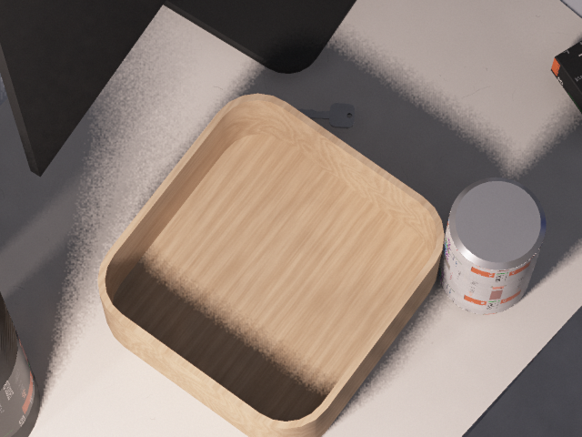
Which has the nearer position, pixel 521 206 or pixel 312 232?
pixel 521 206

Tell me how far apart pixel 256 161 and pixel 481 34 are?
0.196 m

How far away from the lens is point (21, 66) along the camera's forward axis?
1475mm

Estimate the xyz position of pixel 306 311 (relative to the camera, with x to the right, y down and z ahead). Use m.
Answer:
(0.011, 0.067, 1.768)

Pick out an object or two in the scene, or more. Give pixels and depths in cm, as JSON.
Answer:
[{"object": "can", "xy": [491, 245], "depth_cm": 165.9}]

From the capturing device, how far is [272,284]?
5.820 ft

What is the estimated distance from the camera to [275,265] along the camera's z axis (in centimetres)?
177.8

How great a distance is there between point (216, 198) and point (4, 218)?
0.511ft

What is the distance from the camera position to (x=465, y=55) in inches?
72.08

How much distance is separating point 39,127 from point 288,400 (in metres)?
0.298

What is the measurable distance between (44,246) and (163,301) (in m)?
0.097

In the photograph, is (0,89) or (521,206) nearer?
(521,206)

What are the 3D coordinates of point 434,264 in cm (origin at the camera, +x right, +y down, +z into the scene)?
(9.9, 3.2, 170.3)

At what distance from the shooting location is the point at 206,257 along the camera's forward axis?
5.840 ft

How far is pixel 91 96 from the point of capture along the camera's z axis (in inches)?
65.00

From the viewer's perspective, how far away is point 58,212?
179.3cm

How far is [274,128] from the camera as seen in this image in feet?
5.871
